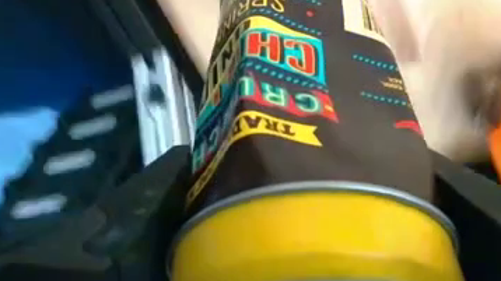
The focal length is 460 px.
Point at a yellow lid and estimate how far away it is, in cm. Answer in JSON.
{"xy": [304, 264], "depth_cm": 5.9}
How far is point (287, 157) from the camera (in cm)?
6.8
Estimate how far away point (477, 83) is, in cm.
19.6
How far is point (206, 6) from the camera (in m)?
0.192
